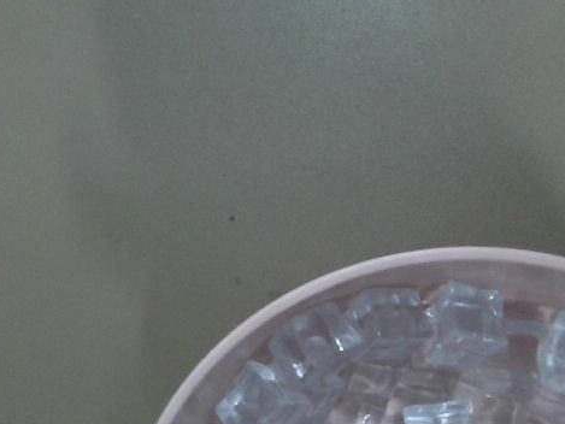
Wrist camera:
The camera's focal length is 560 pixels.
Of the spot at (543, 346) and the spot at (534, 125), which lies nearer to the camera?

the spot at (543, 346)

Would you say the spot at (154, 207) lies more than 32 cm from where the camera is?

no

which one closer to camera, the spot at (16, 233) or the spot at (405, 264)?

the spot at (405, 264)

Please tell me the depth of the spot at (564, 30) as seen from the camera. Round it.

25 cm

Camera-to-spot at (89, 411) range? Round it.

26 cm

